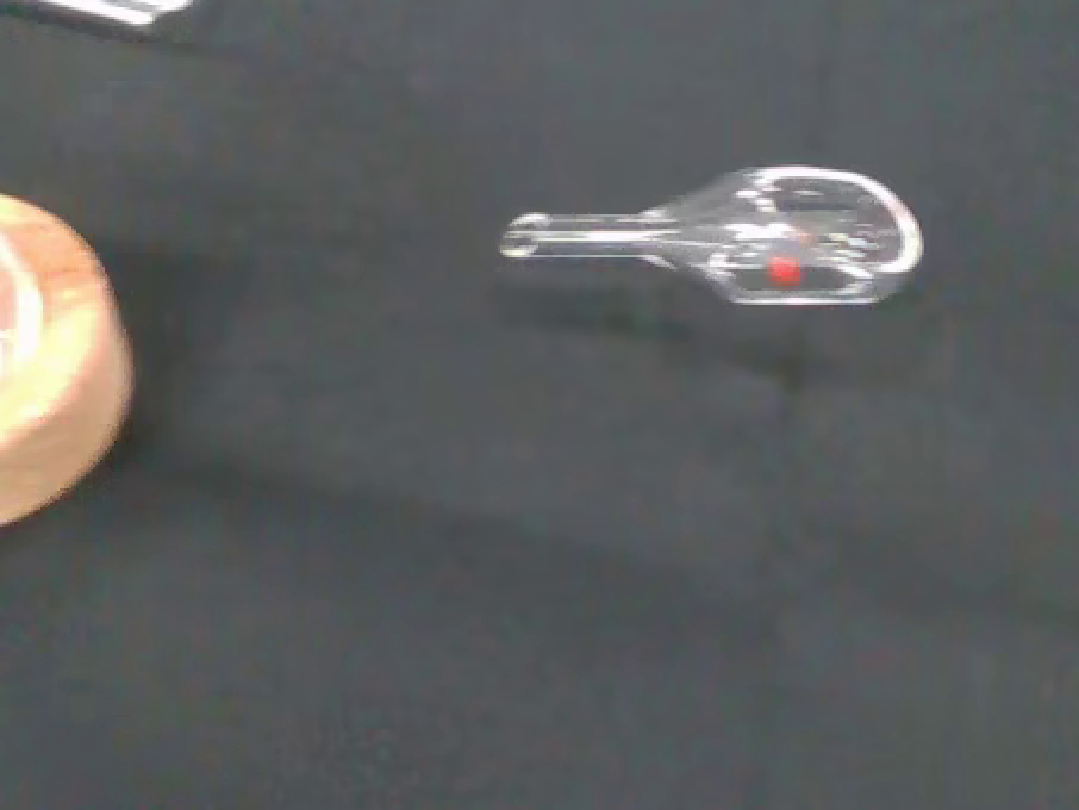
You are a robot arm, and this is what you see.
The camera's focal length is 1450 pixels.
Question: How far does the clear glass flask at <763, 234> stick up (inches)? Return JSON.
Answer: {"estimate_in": 1.1}

